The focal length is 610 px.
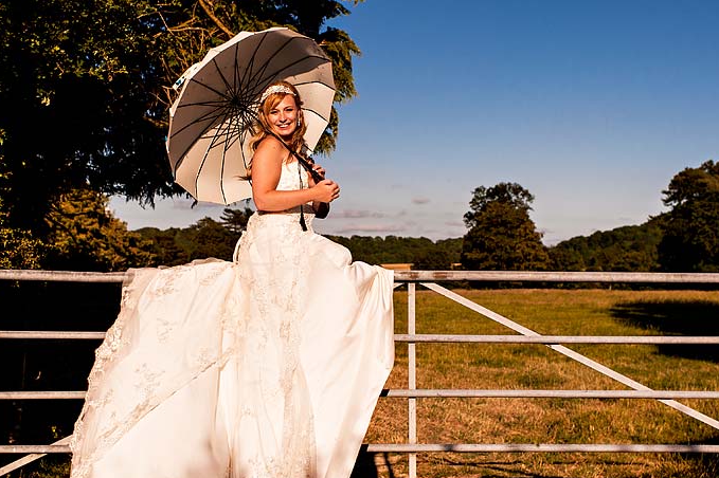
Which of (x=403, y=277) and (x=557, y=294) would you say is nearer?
(x=403, y=277)

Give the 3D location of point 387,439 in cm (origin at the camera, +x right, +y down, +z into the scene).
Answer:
(31, 226, 687)

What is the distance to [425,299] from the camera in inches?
1243

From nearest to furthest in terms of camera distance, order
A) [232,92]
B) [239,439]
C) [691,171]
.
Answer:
[239,439] < [232,92] < [691,171]

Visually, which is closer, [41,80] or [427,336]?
[427,336]

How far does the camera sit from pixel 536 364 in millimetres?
12130

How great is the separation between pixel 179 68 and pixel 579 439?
6355 mm

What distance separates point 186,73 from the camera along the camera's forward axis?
331 cm

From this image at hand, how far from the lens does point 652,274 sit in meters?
3.13

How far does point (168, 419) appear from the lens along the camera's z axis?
2.96 meters

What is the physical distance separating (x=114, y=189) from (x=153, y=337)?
25.1 feet

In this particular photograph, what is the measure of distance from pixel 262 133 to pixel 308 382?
1425 mm

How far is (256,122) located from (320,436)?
1873 millimetres

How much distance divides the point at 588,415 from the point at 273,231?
5.98 meters

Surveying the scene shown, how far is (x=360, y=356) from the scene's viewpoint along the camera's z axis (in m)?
3.08

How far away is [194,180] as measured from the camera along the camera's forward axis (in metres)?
3.72

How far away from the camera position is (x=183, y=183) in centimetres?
373

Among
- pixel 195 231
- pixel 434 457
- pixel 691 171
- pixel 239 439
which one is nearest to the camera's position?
pixel 239 439

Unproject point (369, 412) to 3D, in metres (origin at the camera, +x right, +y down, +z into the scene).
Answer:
(0.05, 0.87, 3.07)

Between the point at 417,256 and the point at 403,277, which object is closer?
the point at 403,277

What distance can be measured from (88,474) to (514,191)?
239ft

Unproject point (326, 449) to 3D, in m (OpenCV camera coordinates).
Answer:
(-0.16, 1.02, 2.94)

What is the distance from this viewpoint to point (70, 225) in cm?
1446
